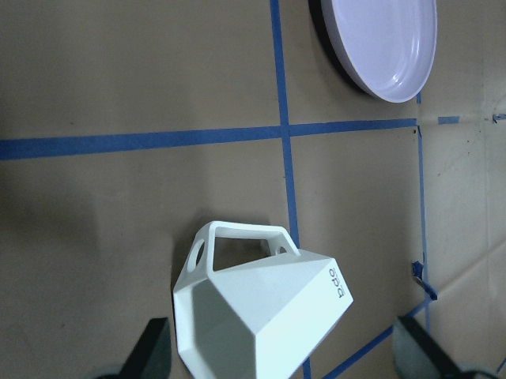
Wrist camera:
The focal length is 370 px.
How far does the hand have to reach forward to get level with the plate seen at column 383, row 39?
24.9 centimeters

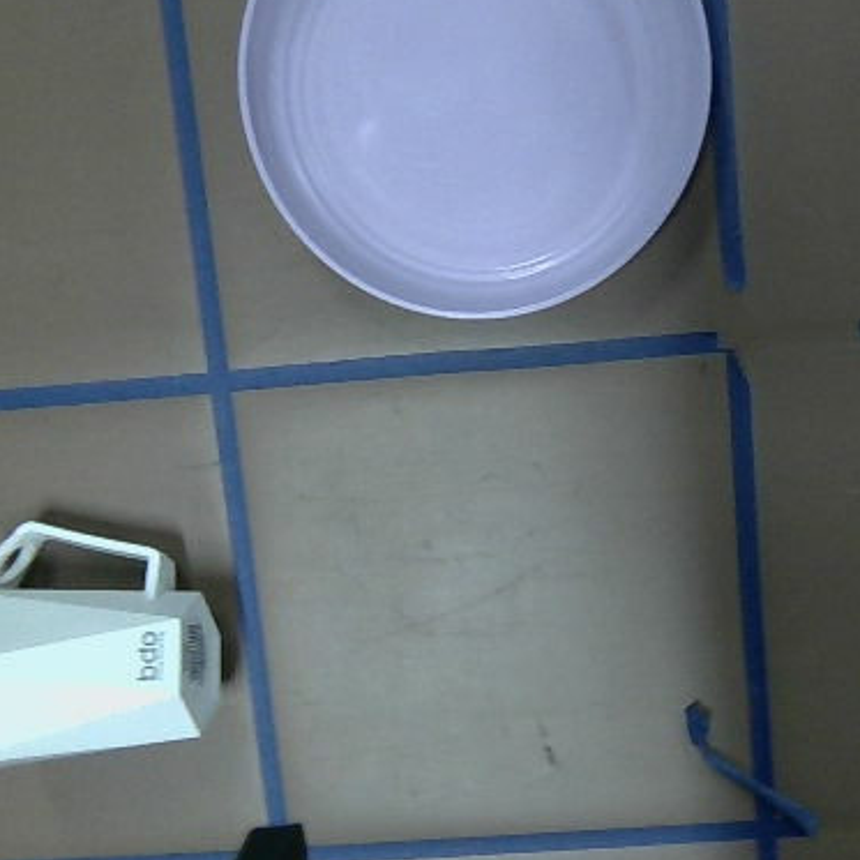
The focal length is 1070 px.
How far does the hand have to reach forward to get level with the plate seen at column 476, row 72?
32.6 centimeters

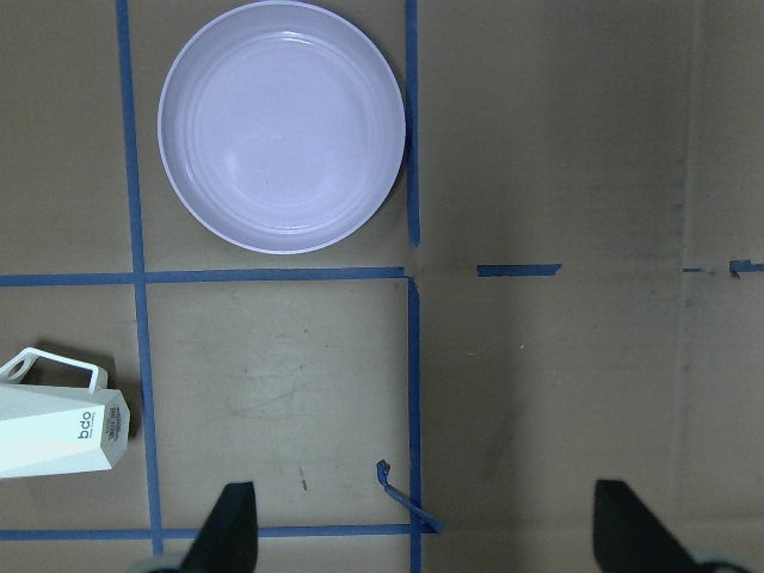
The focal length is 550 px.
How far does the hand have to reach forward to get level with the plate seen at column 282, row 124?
32.1 centimeters

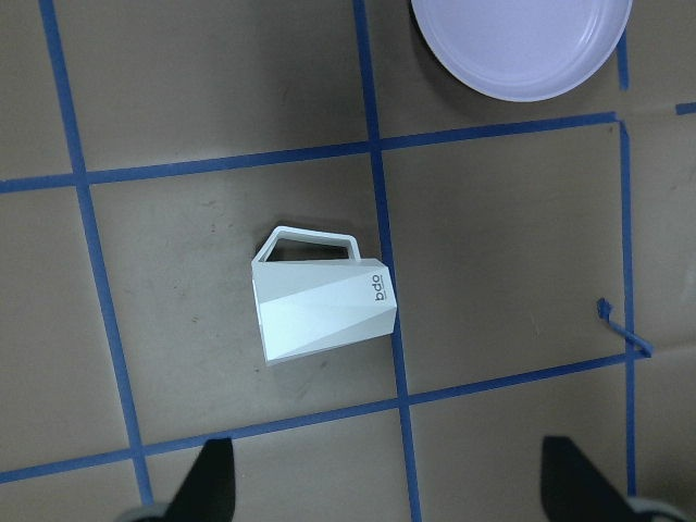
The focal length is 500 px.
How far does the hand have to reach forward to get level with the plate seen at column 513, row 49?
29.6 centimeters

